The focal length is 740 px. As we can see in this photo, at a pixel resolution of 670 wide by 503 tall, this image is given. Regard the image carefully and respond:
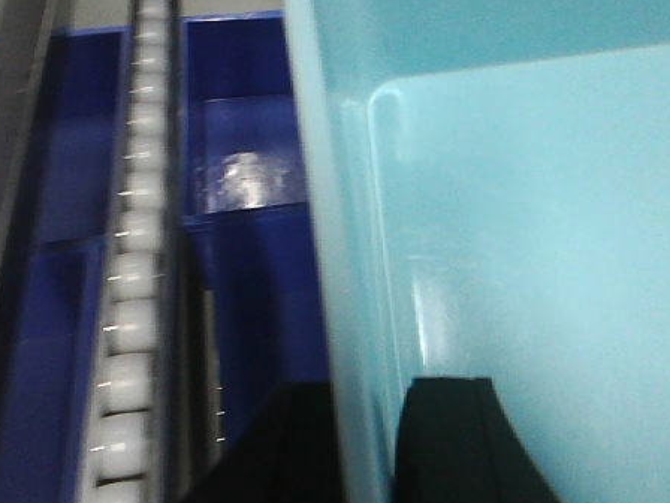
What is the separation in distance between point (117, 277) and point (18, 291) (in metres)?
0.057

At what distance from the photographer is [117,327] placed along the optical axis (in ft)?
1.399

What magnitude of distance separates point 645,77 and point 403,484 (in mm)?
162

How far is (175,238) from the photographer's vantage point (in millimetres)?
480

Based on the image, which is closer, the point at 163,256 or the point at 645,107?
the point at 645,107

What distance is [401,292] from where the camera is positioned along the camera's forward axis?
199 millimetres

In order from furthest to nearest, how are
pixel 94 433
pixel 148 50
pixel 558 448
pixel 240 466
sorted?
1. pixel 148 50
2. pixel 94 433
3. pixel 558 448
4. pixel 240 466

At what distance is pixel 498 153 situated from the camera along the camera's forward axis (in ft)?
0.667

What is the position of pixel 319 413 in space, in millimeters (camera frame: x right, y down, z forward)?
(-2, 22, 100)

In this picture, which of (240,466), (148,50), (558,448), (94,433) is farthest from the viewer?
(148,50)

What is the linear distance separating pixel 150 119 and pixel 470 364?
416mm

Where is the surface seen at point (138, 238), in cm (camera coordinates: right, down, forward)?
(-12.3, -0.8, 47.0)

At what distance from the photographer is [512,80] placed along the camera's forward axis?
0.213 meters

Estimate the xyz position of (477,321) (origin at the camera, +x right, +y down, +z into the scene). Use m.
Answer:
(0.037, 0.018, 0.193)

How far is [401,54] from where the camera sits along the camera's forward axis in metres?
0.216

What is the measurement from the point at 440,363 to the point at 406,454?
0.331ft

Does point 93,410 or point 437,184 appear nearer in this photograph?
point 437,184

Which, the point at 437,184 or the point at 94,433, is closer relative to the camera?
the point at 437,184

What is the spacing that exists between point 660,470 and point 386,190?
0.100 metres

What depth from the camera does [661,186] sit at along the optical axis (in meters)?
0.192

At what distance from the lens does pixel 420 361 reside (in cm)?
19.3

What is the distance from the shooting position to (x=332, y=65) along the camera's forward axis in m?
0.140

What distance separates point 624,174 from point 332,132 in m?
0.112
